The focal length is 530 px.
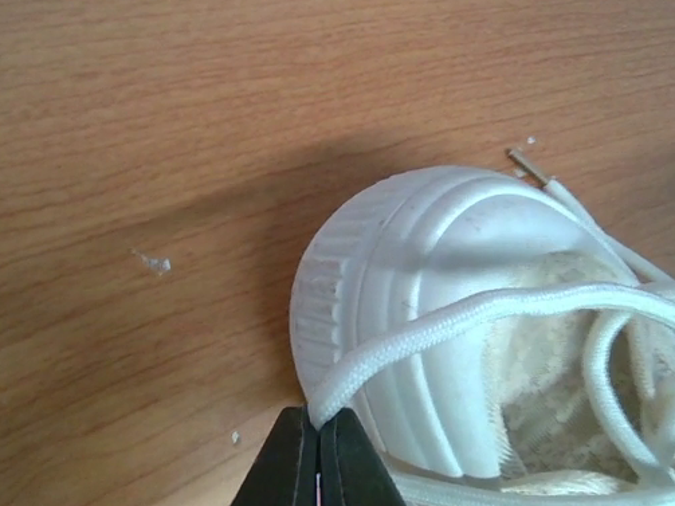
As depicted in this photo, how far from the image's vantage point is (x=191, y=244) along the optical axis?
0.141 meters

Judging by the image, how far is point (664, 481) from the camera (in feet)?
0.409

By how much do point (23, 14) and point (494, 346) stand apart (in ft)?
0.469

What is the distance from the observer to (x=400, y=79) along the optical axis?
0.180 meters

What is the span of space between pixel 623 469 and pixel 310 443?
90 millimetres

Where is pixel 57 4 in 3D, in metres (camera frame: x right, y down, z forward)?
(-0.075, -0.066, 0.135)

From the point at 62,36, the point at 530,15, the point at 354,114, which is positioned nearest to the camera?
the point at 62,36

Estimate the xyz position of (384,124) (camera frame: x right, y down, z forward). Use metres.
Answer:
(0.015, -0.043, 0.174)

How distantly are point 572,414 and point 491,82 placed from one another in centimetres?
12.4

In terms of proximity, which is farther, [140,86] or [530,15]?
[530,15]

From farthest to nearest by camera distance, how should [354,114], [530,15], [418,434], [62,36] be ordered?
[530,15] → [354,114] → [62,36] → [418,434]

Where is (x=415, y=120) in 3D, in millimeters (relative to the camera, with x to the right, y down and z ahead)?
(26, -45, 180)

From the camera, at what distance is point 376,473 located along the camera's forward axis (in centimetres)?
6.9

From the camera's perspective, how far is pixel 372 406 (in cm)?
11.2

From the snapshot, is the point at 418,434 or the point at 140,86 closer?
the point at 418,434

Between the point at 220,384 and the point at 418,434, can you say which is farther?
the point at 220,384

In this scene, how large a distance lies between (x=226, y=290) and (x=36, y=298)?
46 millimetres

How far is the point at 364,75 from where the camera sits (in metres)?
0.174

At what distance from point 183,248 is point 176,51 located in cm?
5.7

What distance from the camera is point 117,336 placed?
0.424ft

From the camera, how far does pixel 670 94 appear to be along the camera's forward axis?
246mm

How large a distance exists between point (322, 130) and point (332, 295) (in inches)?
2.57

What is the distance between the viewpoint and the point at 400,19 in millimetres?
184
